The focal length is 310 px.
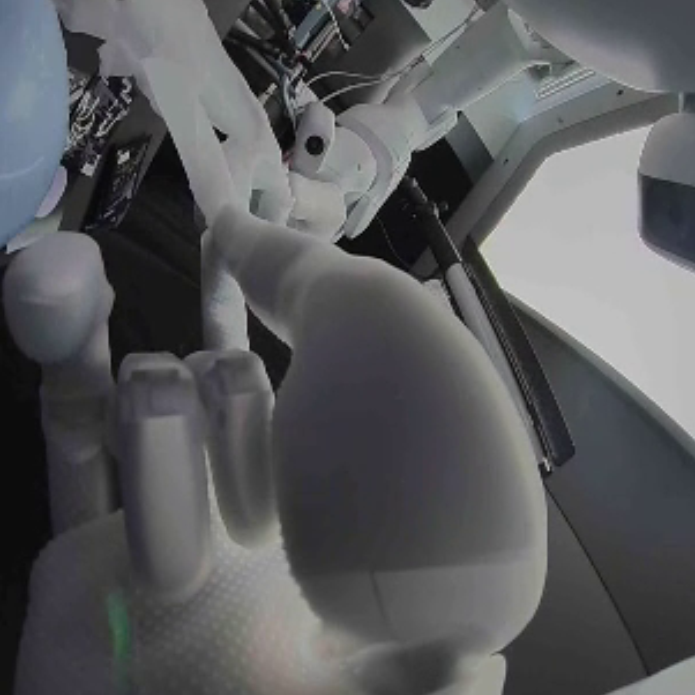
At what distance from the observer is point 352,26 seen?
43.98 inches

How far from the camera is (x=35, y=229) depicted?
12.71 inches

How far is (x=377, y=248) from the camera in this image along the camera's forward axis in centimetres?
288.2

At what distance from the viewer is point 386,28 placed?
44.18 inches
